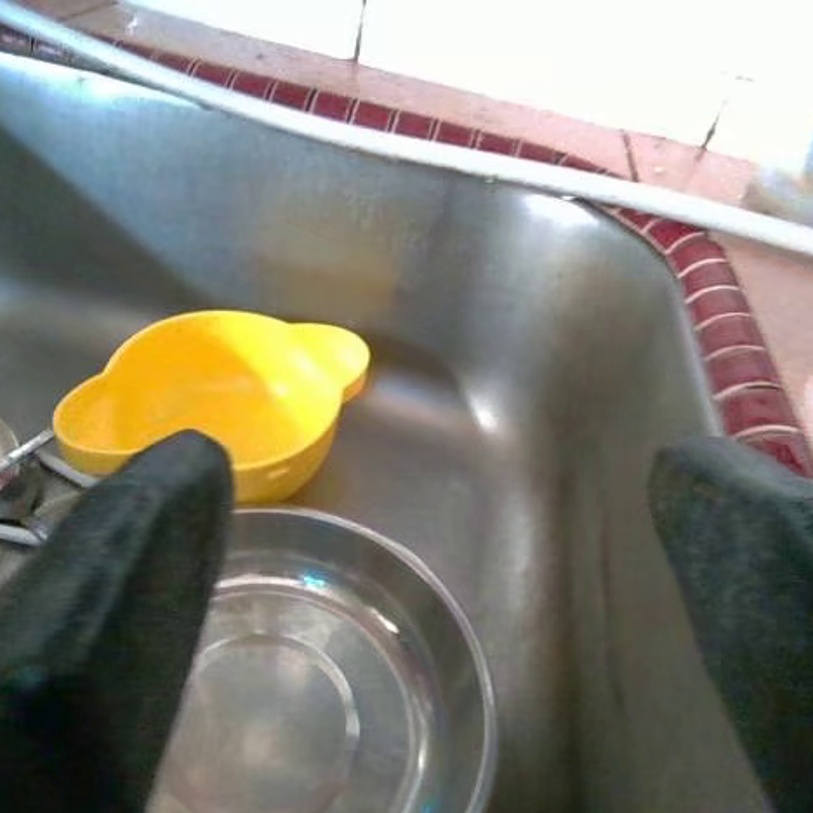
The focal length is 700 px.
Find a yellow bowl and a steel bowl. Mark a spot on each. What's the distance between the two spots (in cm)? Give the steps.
Yellow bowl: pixel (214, 403), depth: about 34.1 cm
Steel bowl: pixel (301, 680), depth: about 27.1 cm
Gap in the image plane: about 11.9 cm
Depth gap = 34.1 - 27.1 = 7.0 cm
Straight-line distance = sqrt(gap in the image plane^2 + depth gap^2) = sqrt(11.9^2 + 7.0^2) = 13.8 cm
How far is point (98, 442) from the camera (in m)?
0.293
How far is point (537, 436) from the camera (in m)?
0.340
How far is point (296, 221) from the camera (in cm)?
33.9
